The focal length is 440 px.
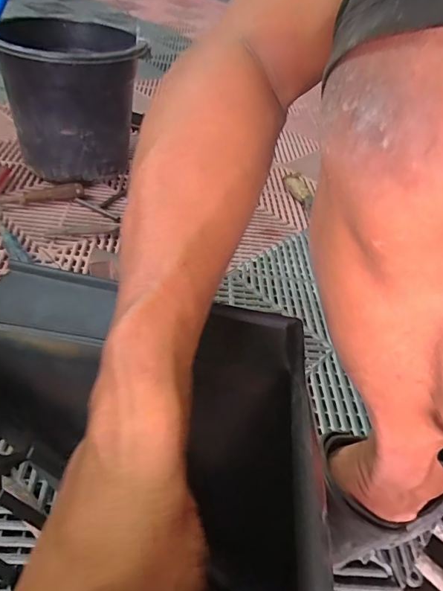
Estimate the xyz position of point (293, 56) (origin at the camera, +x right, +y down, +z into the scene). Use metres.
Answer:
(0.038, -0.127, 0.232)

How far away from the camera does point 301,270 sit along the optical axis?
73.5 centimetres

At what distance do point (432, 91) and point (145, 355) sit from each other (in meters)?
0.13

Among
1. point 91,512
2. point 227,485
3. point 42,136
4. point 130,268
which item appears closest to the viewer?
point 91,512

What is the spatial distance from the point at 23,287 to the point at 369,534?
329 millimetres

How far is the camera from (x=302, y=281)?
2.343 ft

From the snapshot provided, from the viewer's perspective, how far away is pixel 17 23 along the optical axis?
86.0cm

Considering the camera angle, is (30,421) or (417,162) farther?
(30,421)

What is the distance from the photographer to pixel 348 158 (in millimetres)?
138

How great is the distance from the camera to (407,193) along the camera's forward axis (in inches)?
4.99

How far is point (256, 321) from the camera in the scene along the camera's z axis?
29.1 centimetres

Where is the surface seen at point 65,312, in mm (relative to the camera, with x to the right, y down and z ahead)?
(-100, 11, 277)

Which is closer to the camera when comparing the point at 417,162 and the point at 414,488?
the point at 417,162

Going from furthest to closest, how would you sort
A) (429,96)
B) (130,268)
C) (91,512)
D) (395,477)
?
(395,477) → (130,268) → (91,512) → (429,96)

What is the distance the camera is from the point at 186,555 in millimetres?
166

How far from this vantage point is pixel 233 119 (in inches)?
9.01

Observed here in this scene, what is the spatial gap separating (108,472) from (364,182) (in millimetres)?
134

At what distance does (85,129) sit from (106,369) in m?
0.71

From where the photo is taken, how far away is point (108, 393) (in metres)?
0.17

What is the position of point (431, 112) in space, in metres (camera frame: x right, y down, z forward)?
(0.054, -0.047, 0.114)

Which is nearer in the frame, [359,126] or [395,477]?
[359,126]

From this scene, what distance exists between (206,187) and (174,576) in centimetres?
16.5
